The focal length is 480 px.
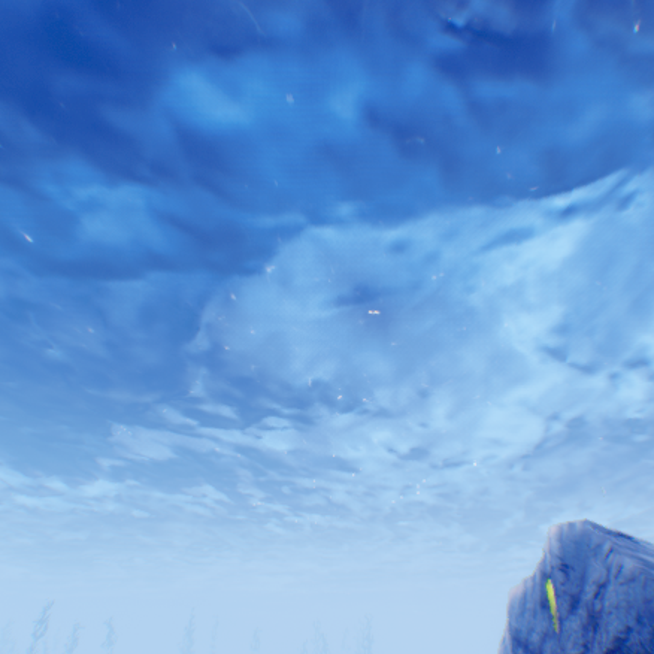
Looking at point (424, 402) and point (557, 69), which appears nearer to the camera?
point (557, 69)

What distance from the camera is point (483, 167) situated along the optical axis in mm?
8531

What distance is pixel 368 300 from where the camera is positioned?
11377 millimetres

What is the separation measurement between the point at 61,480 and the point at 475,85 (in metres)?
23.9

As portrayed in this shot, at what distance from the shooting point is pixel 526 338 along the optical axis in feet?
41.3

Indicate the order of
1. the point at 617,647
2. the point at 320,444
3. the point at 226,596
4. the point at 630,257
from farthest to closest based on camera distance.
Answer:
the point at 226,596 → the point at 320,444 → the point at 630,257 → the point at 617,647

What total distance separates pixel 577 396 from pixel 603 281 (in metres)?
5.73

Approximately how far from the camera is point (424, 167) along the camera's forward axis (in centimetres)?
853

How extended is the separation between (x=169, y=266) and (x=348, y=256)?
3854 millimetres

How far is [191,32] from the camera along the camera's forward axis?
689 cm

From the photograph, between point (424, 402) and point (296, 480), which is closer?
point (424, 402)

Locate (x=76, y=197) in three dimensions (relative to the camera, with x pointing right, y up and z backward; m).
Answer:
(-4.58, 2.30, -9.04)

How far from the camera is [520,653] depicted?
5.83 metres

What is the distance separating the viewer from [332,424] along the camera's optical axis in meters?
17.0

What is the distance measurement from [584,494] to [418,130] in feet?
75.3

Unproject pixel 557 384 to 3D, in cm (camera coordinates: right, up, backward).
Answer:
(704, -183, -1454)

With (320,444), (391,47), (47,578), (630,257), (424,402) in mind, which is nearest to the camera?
(391,47)

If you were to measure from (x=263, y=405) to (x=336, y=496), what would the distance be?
10957 mm

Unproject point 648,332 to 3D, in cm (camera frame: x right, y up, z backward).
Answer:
(821, -21, -1234)

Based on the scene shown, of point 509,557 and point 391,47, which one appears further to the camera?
point 509,557

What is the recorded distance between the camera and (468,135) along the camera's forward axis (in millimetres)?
8058

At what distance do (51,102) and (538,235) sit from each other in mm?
8733

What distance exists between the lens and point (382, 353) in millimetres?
13180
